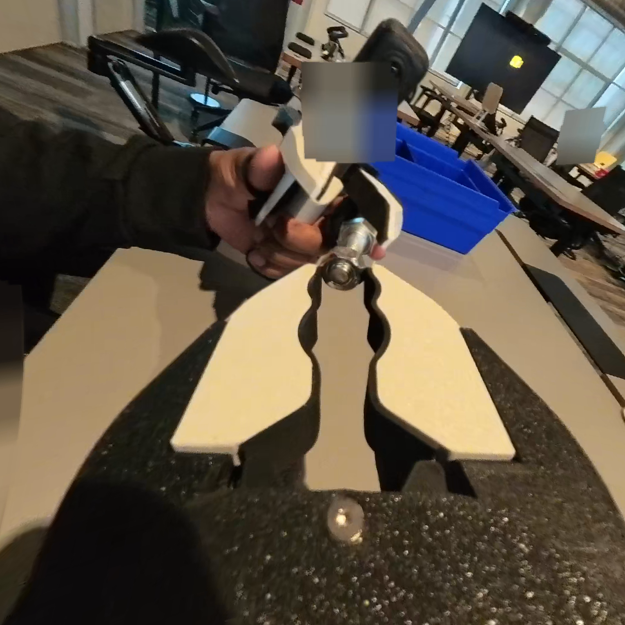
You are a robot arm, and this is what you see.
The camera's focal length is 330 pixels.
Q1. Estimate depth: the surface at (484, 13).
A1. 404.2 cm

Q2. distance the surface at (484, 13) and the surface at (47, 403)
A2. 621.5 cm

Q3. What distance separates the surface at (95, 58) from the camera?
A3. 41.9 cm

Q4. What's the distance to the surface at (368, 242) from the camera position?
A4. 13.6 cm

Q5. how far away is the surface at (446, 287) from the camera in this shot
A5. 43.4 cm

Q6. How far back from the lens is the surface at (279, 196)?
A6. 17.3 cm

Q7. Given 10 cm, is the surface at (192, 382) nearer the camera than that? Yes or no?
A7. yes

